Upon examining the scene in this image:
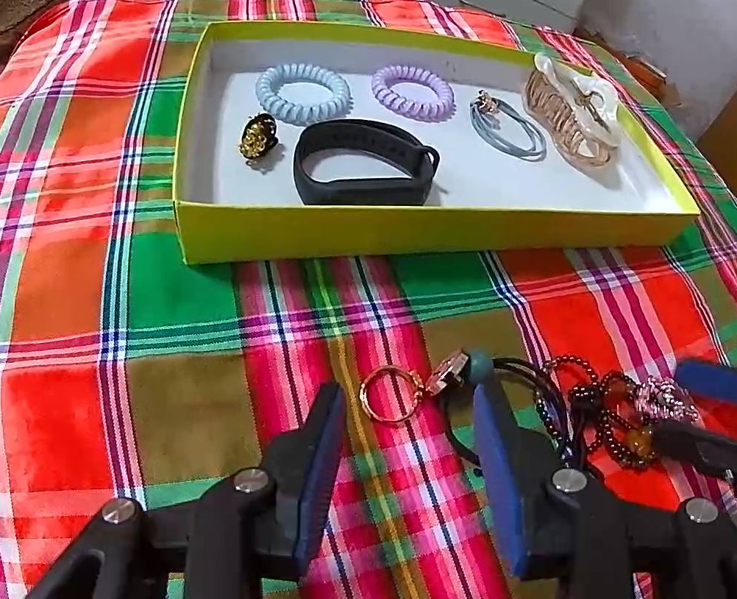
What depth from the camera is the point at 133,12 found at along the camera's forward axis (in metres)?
0.252

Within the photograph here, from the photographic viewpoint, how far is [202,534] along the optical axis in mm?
65

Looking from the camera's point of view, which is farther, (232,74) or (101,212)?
(232,74)

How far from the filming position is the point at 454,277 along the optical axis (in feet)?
0.627

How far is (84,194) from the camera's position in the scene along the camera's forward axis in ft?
0.568

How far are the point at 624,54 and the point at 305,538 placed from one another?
130.6 centimetres

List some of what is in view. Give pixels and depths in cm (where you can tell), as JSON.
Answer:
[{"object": "purple coil tie", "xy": [412, 93]}, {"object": "gold key ring", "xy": [389, 393]}, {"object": "blue coil tie", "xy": [302, 91]}, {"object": "yellow-rimmed tray", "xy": [429, 235], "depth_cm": 17.9}, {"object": "black band", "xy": [367, 161]}, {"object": "plaid cloth", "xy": [47, 286], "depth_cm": 14.6}]

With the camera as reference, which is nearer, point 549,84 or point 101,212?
point 101,212

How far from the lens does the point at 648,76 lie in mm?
934

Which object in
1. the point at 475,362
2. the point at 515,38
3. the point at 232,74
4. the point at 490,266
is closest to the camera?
the point at 475,362

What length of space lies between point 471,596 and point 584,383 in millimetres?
100

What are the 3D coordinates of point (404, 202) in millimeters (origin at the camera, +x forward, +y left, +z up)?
(188, -15, 41)

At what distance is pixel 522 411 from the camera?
0.165m

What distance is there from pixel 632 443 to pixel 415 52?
252 mm

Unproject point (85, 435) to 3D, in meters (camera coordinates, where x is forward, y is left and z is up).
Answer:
(0.124, 0.095, -0.046)

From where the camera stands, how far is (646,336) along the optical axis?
199 millimetres

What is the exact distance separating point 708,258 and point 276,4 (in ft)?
1.219

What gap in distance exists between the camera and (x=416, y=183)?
0.614 feet
